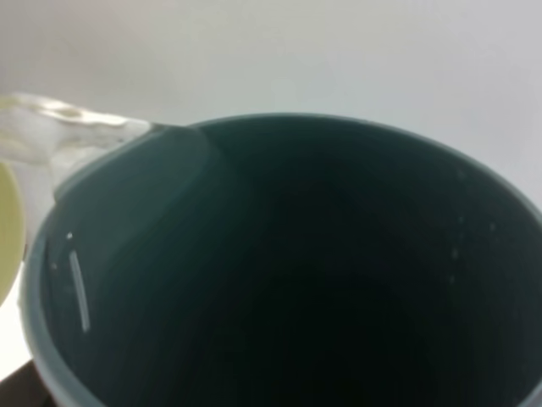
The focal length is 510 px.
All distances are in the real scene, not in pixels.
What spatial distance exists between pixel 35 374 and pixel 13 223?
19.7 cm

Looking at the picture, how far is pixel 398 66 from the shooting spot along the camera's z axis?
0.940 ft

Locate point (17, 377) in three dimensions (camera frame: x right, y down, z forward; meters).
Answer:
(-0.040, 0.027, 0.081)

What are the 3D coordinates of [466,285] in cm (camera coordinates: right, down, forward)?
(4.6, 1.8, 11.9)

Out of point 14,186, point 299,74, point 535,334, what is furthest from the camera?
point 299,74

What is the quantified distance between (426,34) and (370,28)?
3.0 centimetres

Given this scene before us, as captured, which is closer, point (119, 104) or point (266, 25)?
point (266, 25)

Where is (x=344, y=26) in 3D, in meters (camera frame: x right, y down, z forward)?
(0.041, -0.098, 0.279)

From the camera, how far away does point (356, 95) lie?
301 mm

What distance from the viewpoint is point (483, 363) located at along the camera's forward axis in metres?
0.110

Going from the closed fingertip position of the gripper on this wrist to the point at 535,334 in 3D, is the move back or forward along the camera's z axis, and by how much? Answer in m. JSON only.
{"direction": "back", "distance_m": 0.028}

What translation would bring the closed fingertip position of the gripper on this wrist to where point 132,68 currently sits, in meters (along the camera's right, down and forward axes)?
(-0.091, -0.118, 0.206)

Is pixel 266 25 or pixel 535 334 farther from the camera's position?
pixel 266 25

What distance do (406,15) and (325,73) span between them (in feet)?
0.173

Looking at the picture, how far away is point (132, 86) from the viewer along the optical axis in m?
0.331

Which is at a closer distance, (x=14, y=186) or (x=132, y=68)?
(x=14, y=186)

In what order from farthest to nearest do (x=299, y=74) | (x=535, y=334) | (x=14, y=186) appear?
1. (x=299, y=74)
2. (x=14, y=186)
3. (x=535, y=334)

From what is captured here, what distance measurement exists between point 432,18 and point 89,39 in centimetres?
20.1

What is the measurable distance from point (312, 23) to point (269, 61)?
1.34 inches

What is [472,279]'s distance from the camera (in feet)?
0.383

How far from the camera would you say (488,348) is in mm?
108

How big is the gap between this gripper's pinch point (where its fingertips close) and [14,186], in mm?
196

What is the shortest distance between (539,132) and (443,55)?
74 millimetres

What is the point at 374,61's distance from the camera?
287 millimetres

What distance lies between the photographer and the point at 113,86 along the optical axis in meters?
0.331

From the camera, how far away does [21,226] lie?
0.259m
